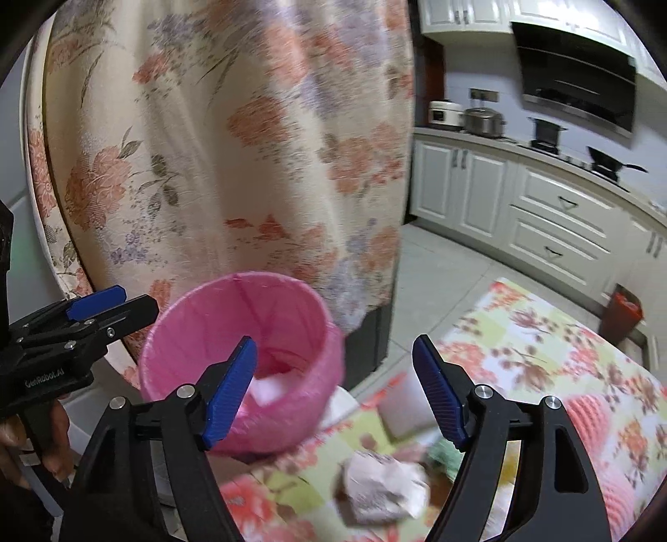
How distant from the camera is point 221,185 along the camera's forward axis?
0.317m

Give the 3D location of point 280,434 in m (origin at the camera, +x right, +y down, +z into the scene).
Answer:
(-0.047, 0.136, 0.187)

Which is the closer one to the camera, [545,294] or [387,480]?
[387,480]

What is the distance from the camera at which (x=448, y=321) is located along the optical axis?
3.780ft

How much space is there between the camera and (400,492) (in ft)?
0.450

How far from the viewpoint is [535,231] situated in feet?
3.909

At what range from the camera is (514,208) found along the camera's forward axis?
49.68 inches

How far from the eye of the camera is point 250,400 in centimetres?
38.0

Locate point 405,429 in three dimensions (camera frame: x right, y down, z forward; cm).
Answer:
(7.1, 15.4, 21.8)

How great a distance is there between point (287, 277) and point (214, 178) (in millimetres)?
173

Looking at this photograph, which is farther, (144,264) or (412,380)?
(144,264)

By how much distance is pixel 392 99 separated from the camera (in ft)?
1.370

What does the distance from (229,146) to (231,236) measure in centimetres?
13.4

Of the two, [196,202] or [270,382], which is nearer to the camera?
[196,202]

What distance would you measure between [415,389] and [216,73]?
17.08 inches

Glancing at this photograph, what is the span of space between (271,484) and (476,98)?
2414 millimetres

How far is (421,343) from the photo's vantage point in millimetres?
108
